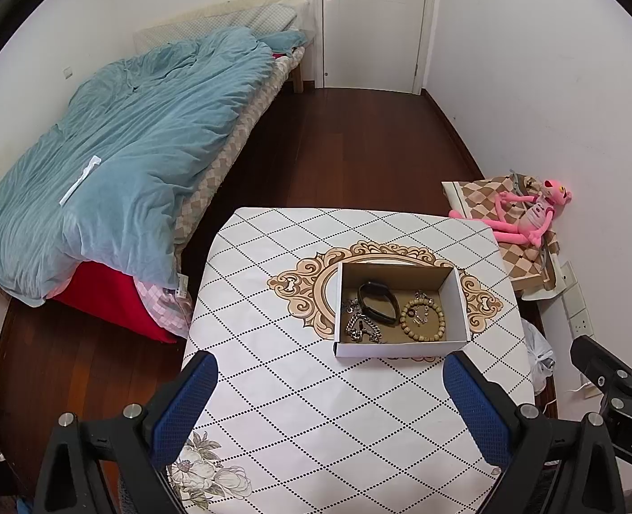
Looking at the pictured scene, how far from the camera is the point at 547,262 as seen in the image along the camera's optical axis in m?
0.68

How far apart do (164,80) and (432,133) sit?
1668mm

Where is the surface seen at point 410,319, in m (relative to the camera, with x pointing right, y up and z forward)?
(0.145, -0.096, 0.401)

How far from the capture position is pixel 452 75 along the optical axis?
1.37 metres

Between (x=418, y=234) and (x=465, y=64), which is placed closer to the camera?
(x=418, y=234)

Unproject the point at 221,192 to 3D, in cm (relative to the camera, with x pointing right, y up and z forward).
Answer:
(-46.3, 31.9, 127.3)

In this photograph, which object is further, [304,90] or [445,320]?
[304,90]

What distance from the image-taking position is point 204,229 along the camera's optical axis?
1132 mm

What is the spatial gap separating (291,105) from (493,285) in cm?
193.5

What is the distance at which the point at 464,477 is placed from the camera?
24.7 centimetres

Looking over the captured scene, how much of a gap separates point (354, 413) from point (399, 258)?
0.27 m

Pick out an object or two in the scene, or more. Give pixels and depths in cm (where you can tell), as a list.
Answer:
- black band (378, 302)
- white door (374, 26)
- dark wooden floor (363, 147): 146.7 cm
- silver chain (363, 327)
- table (309, 398): 34.0 cm
- bed (116, 169): 41.5 cm

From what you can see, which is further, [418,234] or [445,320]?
[418,234]

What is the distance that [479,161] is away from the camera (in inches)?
48.10

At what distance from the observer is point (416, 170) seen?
1.34 meters

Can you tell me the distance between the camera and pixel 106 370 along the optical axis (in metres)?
0.77

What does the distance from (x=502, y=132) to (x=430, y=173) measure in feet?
1.52

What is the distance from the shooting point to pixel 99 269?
1.499 ft
